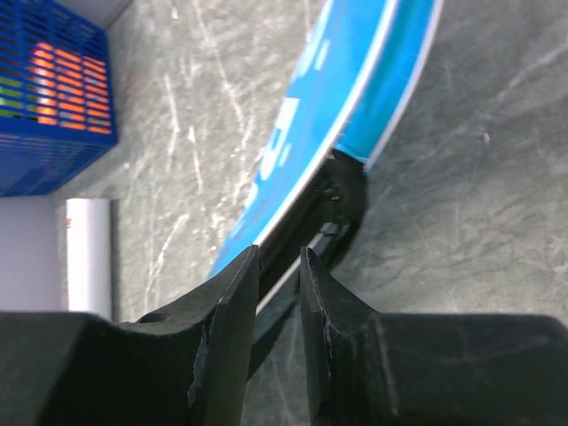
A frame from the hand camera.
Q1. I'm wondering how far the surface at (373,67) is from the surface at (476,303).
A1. 21.4 cm

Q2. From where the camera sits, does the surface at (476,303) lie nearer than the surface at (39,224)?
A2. yes

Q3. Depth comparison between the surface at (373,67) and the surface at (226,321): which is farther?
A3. the surface at (373,67)

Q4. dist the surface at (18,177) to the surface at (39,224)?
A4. 17.8 cm

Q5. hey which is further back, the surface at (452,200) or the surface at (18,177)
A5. the surface at (18,177)

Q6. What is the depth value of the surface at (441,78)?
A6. 28.7 cm

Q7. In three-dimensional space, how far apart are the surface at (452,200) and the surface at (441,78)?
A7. 10.2 cm

